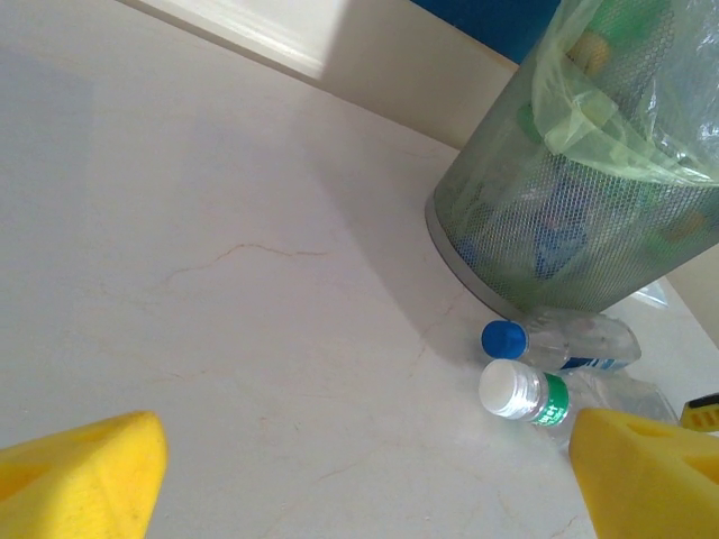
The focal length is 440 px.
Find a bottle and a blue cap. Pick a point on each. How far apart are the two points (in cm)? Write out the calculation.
Bottle: pixel (555, 339), depth ≈ 35.3 cm
Blue cap: pixel (502, 337), depth ≈ 34.3 cm
Gap across the image ≈ 4.6 cm
Depth gap = 35.3 - 34.3 = 1.0 cm
Total distance = √(gap across the image² + depth gap²) = √(4.6² + 1.0²) = 4.7 cm
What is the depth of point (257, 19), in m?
0.503
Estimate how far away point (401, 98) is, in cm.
59.6
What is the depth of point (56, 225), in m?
0.260
